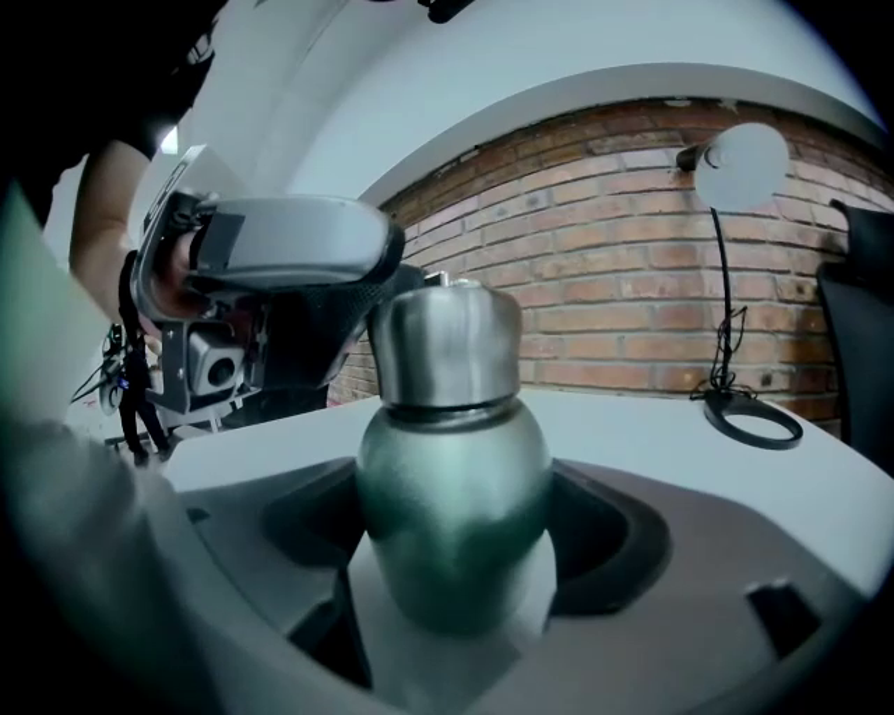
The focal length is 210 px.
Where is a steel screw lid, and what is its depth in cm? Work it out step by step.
Pixel: (447, 341)
Endpoints: (445, 284), (445, 409)
Apparent size = 409 - 284 = 125 px
Physical size ≈ 3.2 cm
Distance = focal length · physical size / apparent size = 210 · 3.2 / 125 = 5.4 cm
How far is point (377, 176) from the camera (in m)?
0.578
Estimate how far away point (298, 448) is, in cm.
22.6
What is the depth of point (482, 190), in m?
0.511
